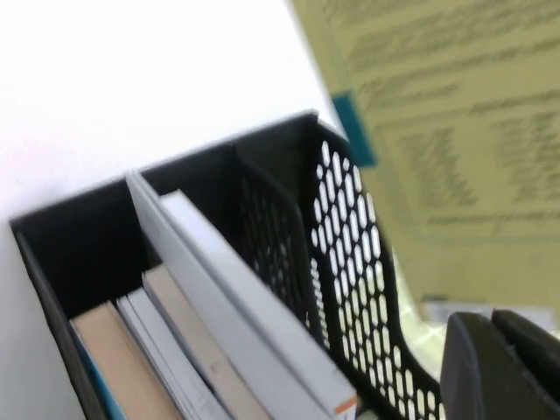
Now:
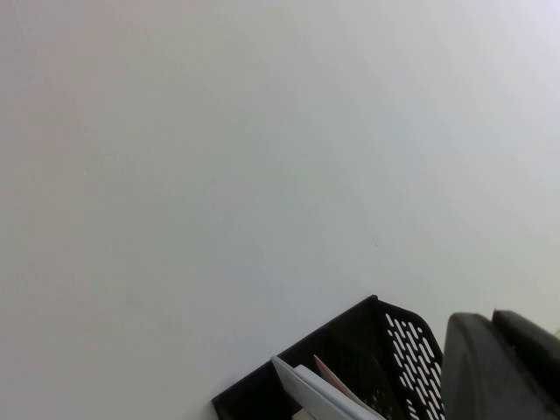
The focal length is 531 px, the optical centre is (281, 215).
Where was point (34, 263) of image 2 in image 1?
out of view
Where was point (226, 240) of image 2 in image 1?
out of view
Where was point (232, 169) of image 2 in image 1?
out of view
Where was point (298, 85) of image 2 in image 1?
out of view
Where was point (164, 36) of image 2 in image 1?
out of view
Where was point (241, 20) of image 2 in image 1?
out of view
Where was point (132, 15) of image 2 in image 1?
out of view
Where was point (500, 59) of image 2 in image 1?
out of view
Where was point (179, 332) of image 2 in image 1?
out of view
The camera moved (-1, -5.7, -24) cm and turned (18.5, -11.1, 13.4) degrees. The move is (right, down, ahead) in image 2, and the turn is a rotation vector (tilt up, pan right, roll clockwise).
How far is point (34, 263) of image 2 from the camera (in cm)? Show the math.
Match in image 1: out of view, so can't triangulate
Depth ≈ 48.2 cm
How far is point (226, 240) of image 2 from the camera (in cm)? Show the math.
Match in image 1: out of view, so can't triangulate
Depth ≈ 57.3 cm
